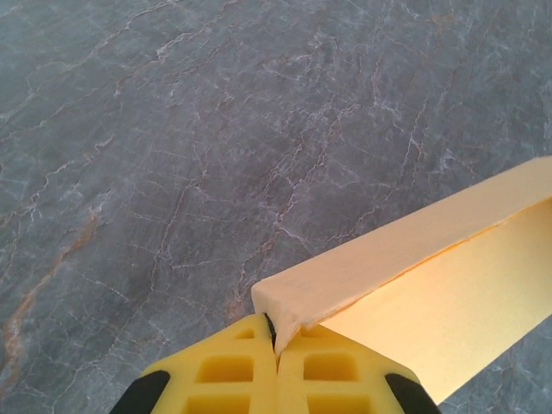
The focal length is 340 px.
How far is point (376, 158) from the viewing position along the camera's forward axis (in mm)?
266

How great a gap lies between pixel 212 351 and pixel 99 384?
0.139 m

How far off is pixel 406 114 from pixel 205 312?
0.230 m

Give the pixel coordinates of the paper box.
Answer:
[406, 260]

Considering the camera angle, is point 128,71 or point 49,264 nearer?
point 49,264

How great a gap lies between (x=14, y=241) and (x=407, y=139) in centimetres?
28.3

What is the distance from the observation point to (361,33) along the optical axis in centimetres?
32.8

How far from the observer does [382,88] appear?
30.1 cm

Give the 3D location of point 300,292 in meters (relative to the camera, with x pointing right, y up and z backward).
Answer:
(0.007, -0.023, -0.091)

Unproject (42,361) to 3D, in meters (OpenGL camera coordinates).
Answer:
(-0.118, -0.078, -0.169)

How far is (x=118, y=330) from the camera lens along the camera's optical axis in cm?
18.2

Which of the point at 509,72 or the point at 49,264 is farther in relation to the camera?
the point at 509,72

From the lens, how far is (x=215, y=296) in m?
0.199

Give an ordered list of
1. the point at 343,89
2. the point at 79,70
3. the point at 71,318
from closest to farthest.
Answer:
the point at 71,318 < the point at 79,70 < the point at 343,89

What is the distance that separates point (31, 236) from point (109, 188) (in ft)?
0.165

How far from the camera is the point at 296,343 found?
0.244 ft

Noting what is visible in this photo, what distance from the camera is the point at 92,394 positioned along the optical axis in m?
0.168

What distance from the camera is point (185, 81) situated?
0.861 ft
